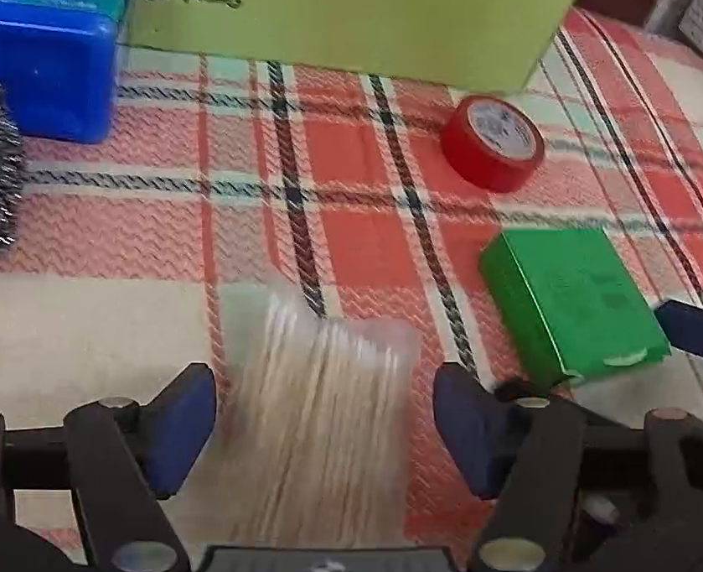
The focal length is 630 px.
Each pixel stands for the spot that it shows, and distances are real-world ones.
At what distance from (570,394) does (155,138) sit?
180mm

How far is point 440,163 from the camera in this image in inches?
10.54

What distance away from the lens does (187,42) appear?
249 mm

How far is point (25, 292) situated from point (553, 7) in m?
0.257

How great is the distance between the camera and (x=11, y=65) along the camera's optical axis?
0.573 ft

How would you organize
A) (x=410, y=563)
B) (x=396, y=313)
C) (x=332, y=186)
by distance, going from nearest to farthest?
(x=410, y=563), (x=396, y=313), (x=332, y=186)

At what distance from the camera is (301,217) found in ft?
0.729

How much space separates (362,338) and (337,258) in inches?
1.34

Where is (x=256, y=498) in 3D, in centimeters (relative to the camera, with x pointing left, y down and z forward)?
(2.4, 5.6, 15.7)

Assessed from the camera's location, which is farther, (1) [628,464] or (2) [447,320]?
(2) [447,320]

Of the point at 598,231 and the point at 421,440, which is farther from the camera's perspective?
the point at 598,231

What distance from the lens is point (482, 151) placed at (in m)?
0.257

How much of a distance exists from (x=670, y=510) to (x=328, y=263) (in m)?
0.158

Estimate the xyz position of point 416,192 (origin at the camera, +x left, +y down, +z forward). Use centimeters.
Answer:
(-2.6, -3.8, 25.0)

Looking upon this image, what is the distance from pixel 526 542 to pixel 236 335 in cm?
13.3

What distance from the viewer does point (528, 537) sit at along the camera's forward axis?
0.067 metres

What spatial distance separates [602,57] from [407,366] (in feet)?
1.003

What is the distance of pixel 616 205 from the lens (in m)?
0.297

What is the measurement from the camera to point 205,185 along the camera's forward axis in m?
0.215

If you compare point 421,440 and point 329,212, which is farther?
point 329,212

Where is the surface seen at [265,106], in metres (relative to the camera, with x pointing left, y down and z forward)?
(0.036, -0.074, 0.251)

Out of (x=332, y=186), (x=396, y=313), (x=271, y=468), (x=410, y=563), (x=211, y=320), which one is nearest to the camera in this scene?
(x=410, y=563)

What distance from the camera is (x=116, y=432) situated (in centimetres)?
9.1
